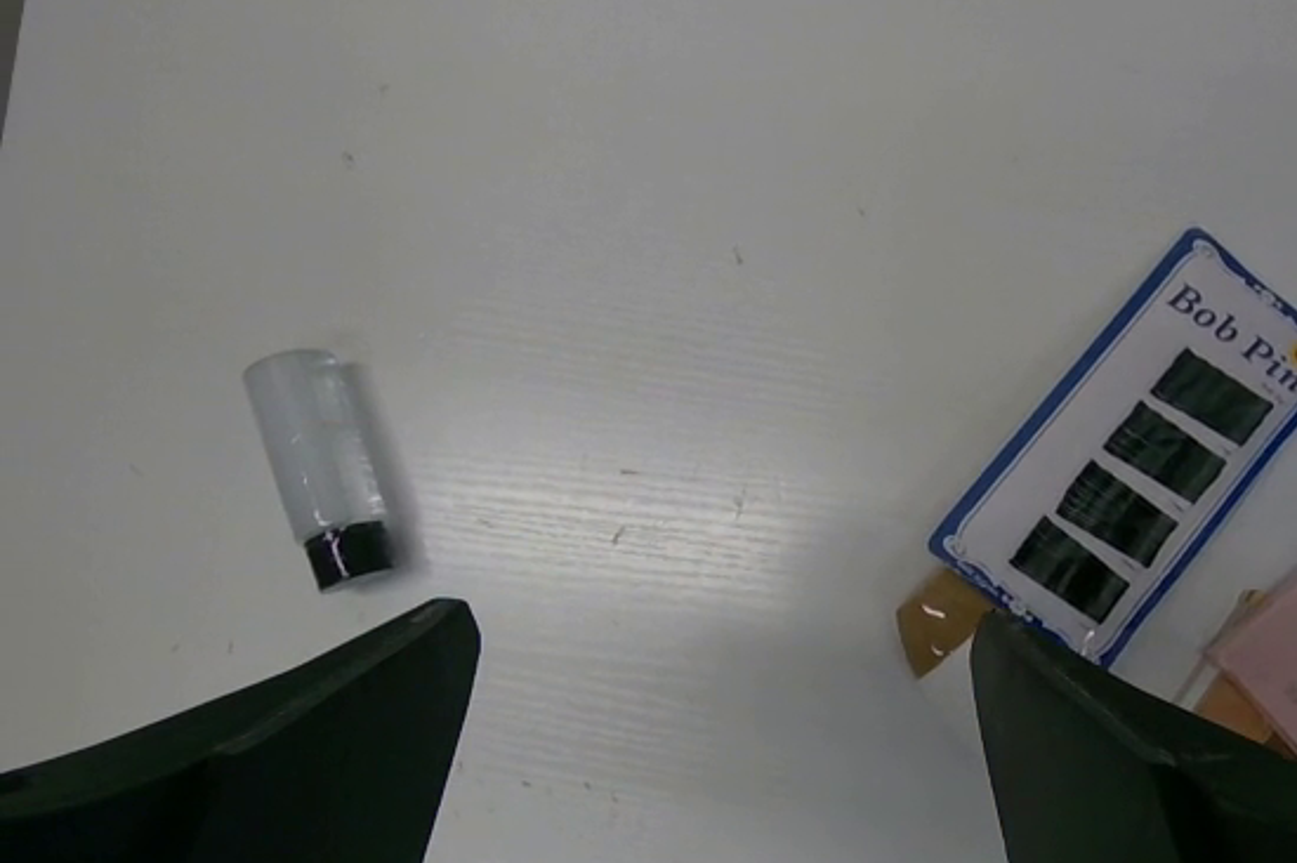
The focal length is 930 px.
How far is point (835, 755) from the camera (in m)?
0.357
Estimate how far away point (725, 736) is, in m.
0.360
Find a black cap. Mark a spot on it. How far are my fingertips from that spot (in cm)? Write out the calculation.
Where the fingertips would meet: pixel (716, 626), depth: about 14.9 cm
Black cap: pixel (354, 550), depth: about 34.9 cm
Ahead = object depth - fingertip depth = 34.9 - 14.9 = 20.0 cm
Right of the fingertips: about -14.5 cm
Down from the fingertips: about -0.6 cm
Distance = sqrt(ahead^2 + right^2 + down^2) = sqrt(20.0^2 + (-14.5)^2 + (-0.6)^2) = 24.7 cm
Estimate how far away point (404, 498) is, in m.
0.372
